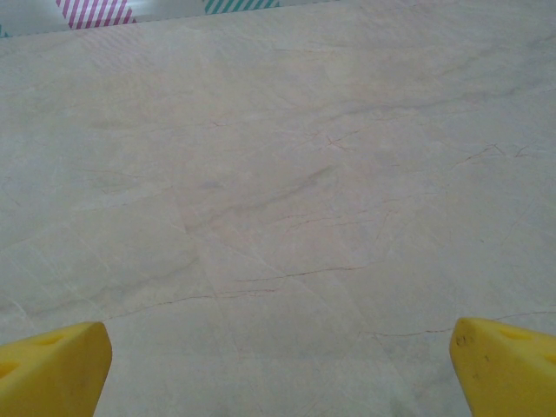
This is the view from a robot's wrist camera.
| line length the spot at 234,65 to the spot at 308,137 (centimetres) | 12.2 |
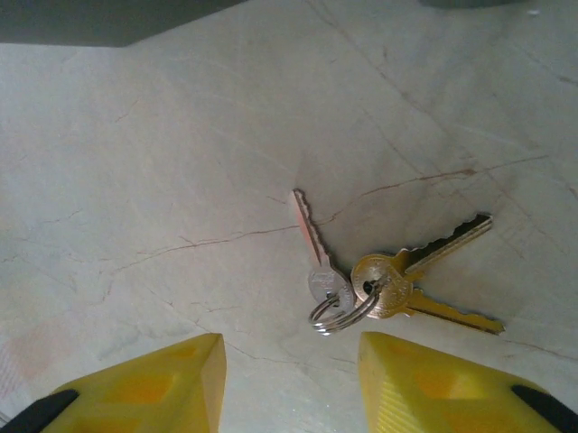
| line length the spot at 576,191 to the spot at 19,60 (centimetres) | 19.9 |
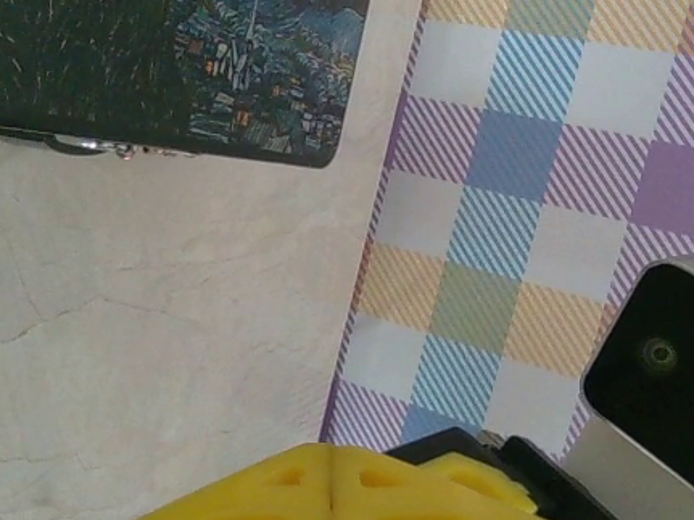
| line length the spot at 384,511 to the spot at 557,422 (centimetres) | 69.1 |
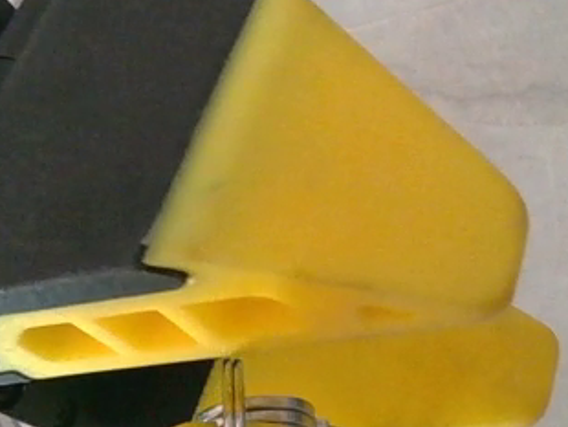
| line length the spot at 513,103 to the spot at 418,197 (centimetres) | 27.5 |
